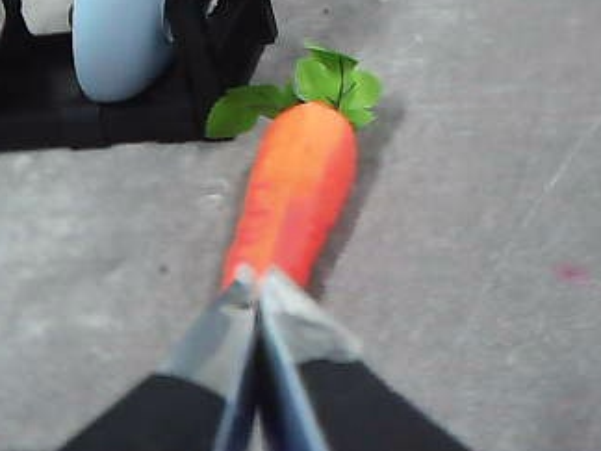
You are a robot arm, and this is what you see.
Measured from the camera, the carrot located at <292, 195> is 0.323 metres away.
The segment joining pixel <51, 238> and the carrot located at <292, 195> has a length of 0.129 metres.
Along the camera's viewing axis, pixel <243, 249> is 0.312 metres out.
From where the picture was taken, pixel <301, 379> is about 0.098 metres away.
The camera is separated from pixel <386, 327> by 0.302 metres.
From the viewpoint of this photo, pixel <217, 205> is 0.379 metres away.
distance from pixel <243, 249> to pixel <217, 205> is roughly 0.072 metres
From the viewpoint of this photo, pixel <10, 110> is 0.485 metres away.
